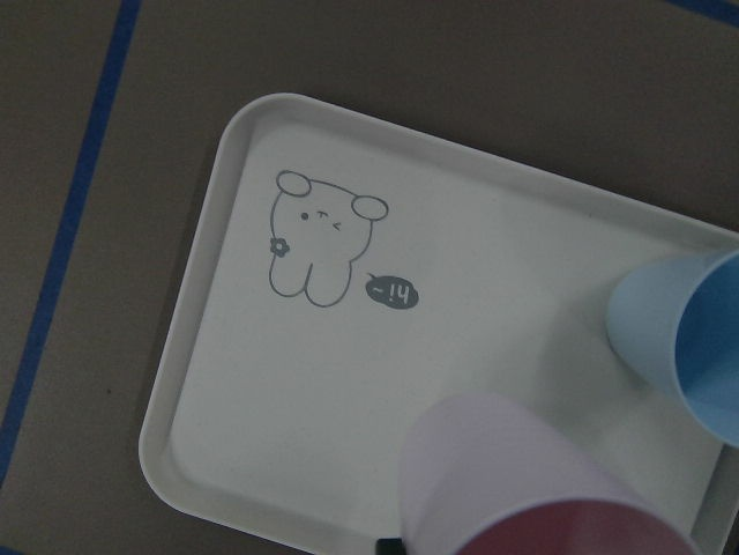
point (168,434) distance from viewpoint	290 mm
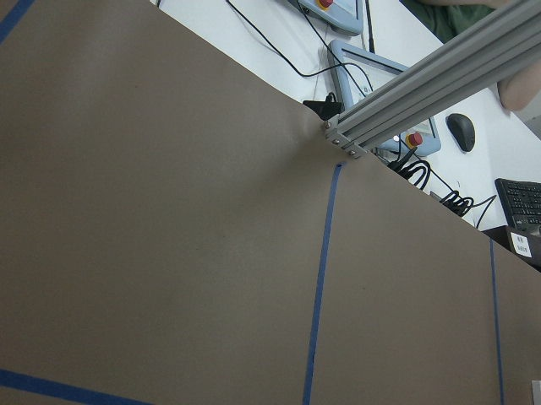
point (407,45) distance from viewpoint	1028 mm
